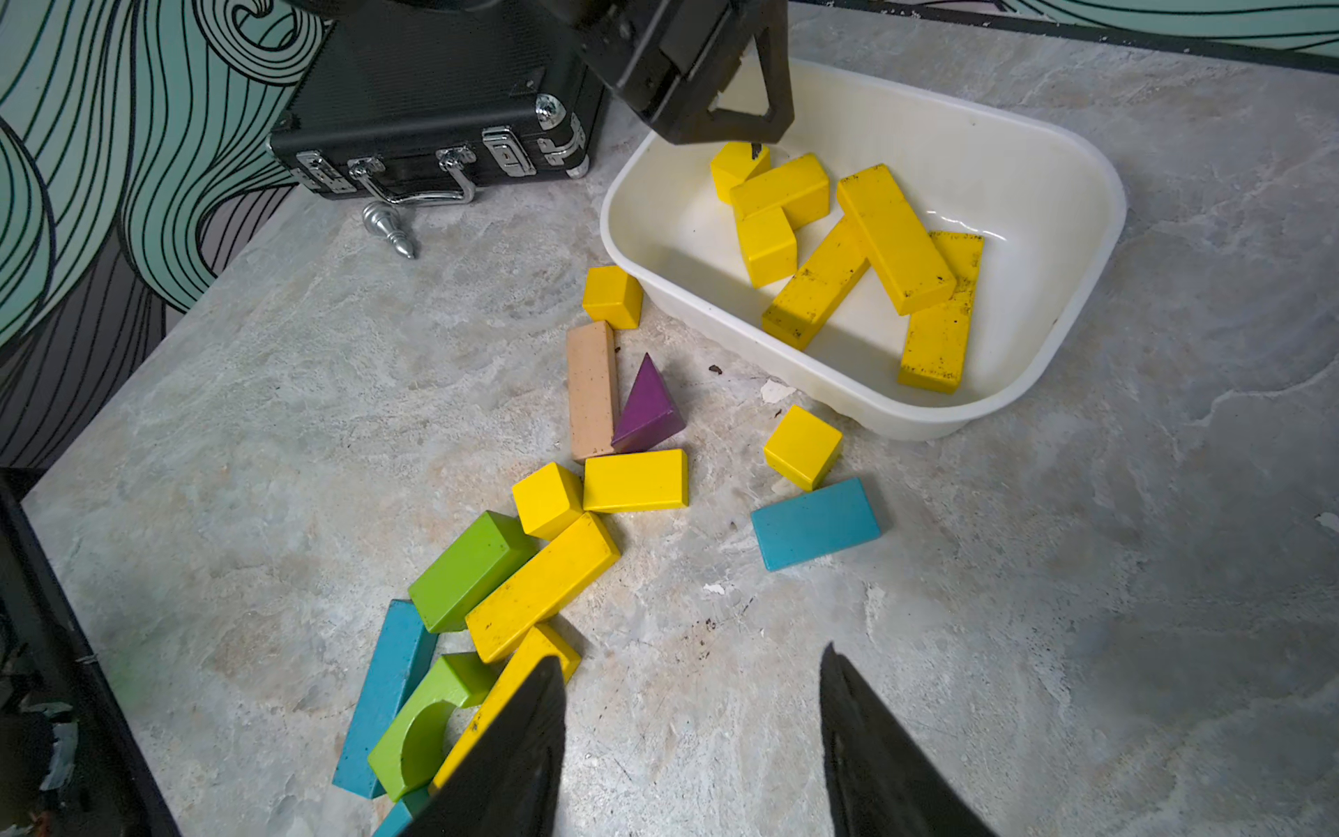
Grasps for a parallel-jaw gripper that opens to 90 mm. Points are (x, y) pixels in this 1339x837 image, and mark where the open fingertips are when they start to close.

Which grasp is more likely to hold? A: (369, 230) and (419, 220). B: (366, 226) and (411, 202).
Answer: A

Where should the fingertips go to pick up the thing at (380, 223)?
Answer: [[372, 247], [414, 223]]

